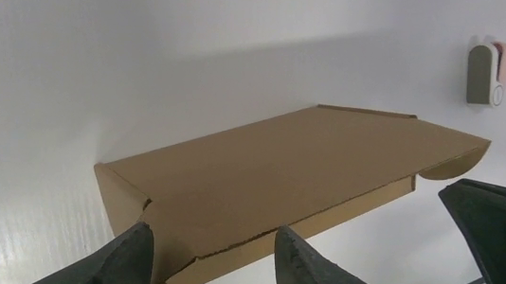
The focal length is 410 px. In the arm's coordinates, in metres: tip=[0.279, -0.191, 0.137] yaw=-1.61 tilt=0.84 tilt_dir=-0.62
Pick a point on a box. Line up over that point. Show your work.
Box: at (304, 168)
Where the gripper would land: (186, 211)
Error right in the picture ≈ 0.071 m
Error up in the picture ≈ 0.011 m
Picture right, in the arm's axes = (cos(yaw), sin(yaw)) = (cos(-1.61), sin(-1.61)) = (-0.039, -0.999)
Picture up, in the arm's axes = (-sin(yaw), cos(yaw)) = (0.999, -0.039)
Move = error right × picture right + error up × picture up = 0.071 × (-0.039, -0.999) + 0.011 × (0.999, -0.039) = (0.008, -0.071) m
Target = tip + move = (0.279, -0.191) + (0.008, -0.071) = (0.287, -0.262) m
Distance to move = √(0.008² + (-0.071)²) = 0.071 m
Already lined up (within 0.02 m)? 0.071 ≥ 0.02, so no
